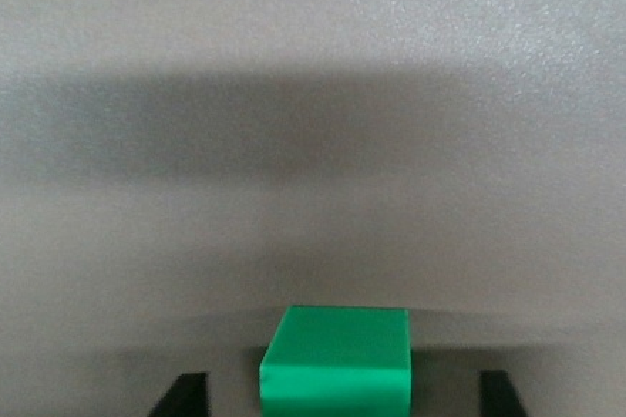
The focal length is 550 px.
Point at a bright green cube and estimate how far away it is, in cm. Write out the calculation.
Position in the image: (337, 363)
Edge pixels: (262, 399), (409, 404)
Size in pixels = √((409 − 262)² + (404 − 399)²) = 147 px
Physical size ≈ 3.4 cm
Distance = focal length × physical size / size in pixels = 550 × 3.4 / 147 = 12.7 cm
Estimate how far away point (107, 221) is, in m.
0.155
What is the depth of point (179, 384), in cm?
14.4
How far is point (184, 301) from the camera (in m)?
0.159
